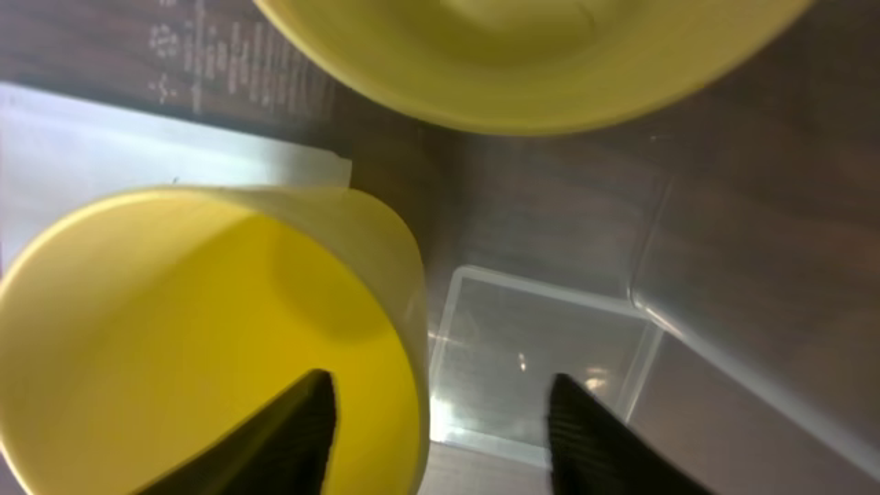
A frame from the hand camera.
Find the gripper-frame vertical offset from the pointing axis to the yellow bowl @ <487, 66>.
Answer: Up by 6.5 centimeters.
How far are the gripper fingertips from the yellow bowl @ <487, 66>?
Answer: 9.0 centimeters.
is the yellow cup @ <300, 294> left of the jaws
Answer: Yes.
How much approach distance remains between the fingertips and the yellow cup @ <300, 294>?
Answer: 6.5 centimeters.
